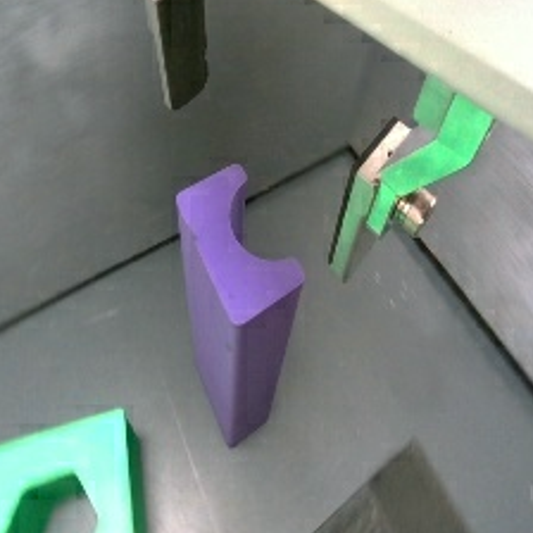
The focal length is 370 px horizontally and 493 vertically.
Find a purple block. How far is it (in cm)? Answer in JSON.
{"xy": [241, 305], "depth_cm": 15.0}
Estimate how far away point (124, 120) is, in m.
0.310
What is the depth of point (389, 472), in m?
0.243
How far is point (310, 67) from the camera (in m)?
0.369
